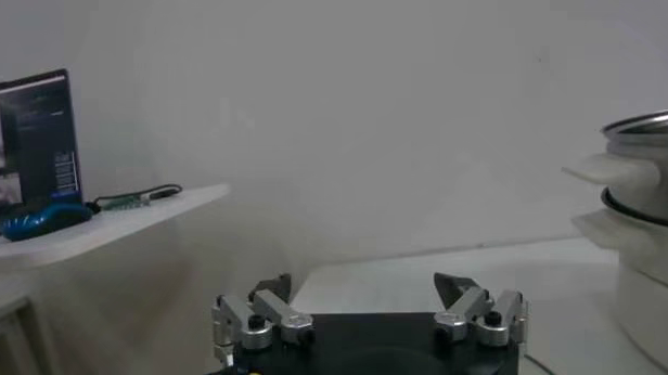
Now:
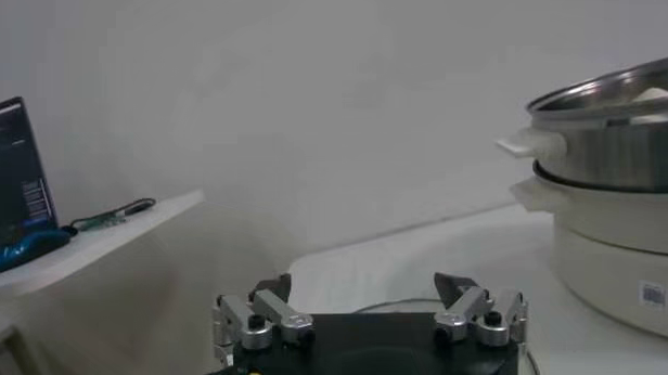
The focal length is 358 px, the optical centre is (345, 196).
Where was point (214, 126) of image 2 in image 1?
[250, 120]
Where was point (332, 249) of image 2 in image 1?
[355, 262]
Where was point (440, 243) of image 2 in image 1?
[475, 270]
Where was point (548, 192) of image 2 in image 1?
[624, 228]
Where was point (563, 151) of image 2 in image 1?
[654, 181]
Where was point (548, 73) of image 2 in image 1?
[612, 101]
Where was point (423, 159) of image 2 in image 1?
[464, 179]
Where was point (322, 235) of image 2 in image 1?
[346, 246]
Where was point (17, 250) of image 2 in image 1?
[37, 220]
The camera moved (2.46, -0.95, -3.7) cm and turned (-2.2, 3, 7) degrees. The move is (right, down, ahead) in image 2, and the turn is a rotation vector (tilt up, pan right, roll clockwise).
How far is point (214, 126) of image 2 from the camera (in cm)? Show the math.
Same point in image 1: (250, 120)
Lens distortion: small
Corrected for the turn = (250, 120) rotated by (2.2, -3, -7) degrees = (219, 118)
Disparity in y = 118 - 126 = -8 px, too small to triangulate
Depth by eye ≈ 74.0 cm
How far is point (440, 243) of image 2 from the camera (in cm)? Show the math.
Same point in image 1: (475, 270)
Lens distortion: small
Corrected for the turn = (475, 270) rotated by (2.2, -3, -7) degrees = (460, 240)
Disparity in x = 460 - 440 = 20 px
Pixels from centre = 460 - 345 = 115 px
Depth = (focal length × move right - pixels from centre × move ahead) / disparity = (358 × 2.46 - 115 × (-3.7)) / 20 = (880.68 - (-425.5)) / 20 = 1306.18 / 20 = 65.3 cm
